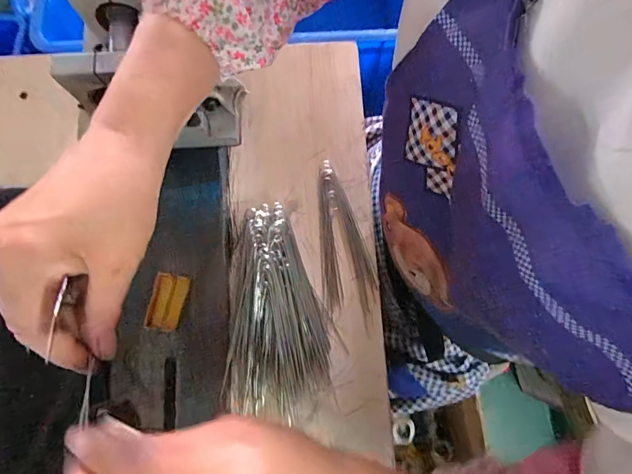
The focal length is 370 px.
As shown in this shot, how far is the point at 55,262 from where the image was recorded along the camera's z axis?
0.577ft

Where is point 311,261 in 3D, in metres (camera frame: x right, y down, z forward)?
(-0.005, 0.027, 0.410)

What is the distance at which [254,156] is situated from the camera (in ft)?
1.406

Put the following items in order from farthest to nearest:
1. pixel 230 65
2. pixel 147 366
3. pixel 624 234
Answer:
pixel 147 366 → pixel 230 65 → pixel 624 234

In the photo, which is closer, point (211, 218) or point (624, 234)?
point (624, 234)

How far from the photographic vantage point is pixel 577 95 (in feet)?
0.504

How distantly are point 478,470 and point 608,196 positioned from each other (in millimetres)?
206

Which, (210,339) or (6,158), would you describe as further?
(6,158)

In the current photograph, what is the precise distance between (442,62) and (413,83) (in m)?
0.032

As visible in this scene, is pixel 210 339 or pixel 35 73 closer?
pixel 210 339

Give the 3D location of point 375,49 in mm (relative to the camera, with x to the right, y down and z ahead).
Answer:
(90, -284, 564)

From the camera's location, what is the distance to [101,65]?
0.808ft

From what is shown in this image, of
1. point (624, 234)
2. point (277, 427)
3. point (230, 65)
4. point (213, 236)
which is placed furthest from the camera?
point (213, 236)

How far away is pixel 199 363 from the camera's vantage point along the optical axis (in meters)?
0.353

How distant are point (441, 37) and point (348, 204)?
0.724ft

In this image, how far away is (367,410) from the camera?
38.0 cm

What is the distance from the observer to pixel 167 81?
0.693ft

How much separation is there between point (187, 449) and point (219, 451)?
0.046ft

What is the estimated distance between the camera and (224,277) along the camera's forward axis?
0.399m

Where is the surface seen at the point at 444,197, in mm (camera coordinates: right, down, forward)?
(93, -28, 270)

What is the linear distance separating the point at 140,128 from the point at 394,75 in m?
0.178

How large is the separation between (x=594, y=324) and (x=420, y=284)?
16.7cm

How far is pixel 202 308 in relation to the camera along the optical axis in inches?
14.78
